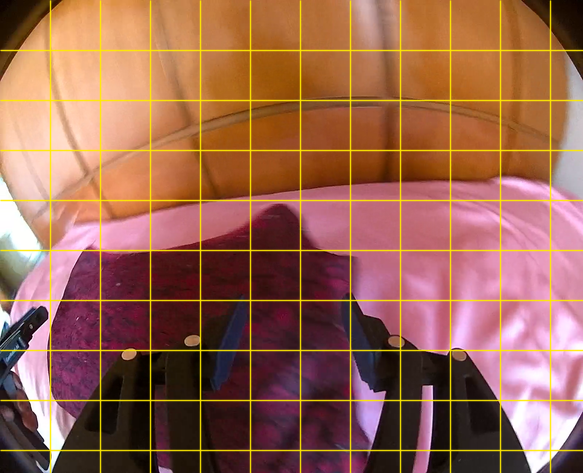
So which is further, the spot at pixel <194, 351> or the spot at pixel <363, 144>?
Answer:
The spot at pixel <363, 144>
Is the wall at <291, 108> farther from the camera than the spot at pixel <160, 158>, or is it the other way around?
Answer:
The spot at pixel <160, 158>
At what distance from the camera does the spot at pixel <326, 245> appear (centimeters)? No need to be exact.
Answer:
About 30 centimeters
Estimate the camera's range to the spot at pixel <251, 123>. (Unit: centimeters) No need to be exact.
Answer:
About 39 centimeters
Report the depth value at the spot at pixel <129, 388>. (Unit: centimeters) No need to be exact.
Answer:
About 5 centimeters
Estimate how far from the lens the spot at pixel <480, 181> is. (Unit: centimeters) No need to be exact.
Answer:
About 45 centimeters
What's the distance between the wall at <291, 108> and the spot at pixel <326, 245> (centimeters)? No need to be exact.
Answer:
About 27 centimeters
